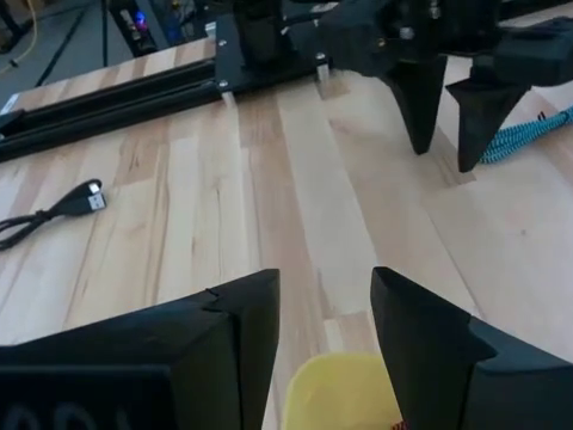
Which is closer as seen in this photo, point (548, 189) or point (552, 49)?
point (552, 49)

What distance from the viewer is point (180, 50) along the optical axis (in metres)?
0.56

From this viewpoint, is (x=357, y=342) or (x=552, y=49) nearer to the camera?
(x=552, y=49)

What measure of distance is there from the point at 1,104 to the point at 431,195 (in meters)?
3.40

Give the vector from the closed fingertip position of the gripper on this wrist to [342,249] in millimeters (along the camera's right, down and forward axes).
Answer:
(28, 4, 160)

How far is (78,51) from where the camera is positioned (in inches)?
124.65

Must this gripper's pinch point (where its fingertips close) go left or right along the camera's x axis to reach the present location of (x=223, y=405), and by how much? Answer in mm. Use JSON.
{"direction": "left", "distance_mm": 19}

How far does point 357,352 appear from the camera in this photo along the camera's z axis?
21.8cm

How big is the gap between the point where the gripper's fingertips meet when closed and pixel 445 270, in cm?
15.8

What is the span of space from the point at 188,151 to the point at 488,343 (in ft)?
1.19

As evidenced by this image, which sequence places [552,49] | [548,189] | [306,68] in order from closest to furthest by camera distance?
[552,49], [548,189], [306,68]

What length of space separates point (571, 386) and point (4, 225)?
0.43m

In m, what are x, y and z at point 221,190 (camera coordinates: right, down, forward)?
(-0.057, -0.021, 0.339)

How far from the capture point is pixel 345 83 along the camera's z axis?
16.05 inches

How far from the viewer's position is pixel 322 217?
0.29 m

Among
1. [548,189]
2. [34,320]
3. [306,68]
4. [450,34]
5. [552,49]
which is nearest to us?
[552,49]

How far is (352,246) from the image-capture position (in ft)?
0.88

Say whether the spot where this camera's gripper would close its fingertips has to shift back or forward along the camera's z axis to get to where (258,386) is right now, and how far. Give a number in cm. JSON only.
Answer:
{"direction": "back", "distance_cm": 3.6}

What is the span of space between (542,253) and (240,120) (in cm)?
29.6

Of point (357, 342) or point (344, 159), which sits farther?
point (344, 159)

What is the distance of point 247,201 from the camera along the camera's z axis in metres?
0.32

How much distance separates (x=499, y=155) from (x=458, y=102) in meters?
0.08

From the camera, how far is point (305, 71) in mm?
417

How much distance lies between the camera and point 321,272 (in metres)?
0.26

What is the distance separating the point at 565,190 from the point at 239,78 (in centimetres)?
31.6

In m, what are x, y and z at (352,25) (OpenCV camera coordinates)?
(0.035, -0.101, 0.206)

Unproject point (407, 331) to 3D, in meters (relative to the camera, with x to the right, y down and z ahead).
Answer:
(0.025, 0.024, 0.080)
